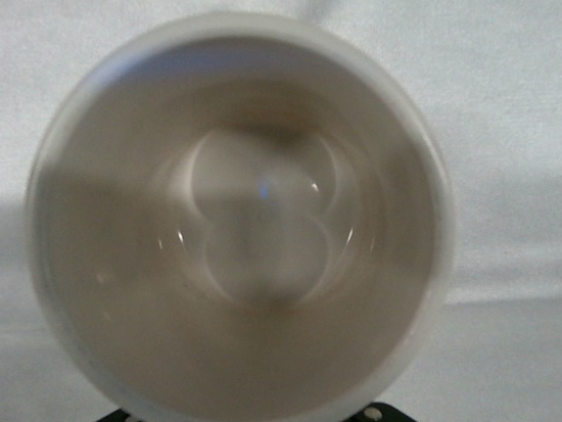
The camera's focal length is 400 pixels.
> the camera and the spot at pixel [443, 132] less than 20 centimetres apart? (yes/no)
Yes
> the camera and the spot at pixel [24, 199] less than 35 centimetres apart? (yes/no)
Yes
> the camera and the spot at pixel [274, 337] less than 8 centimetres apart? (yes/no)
No
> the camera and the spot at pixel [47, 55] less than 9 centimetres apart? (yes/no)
No
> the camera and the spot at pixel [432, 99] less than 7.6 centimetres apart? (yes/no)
No
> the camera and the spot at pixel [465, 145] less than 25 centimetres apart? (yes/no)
Yes
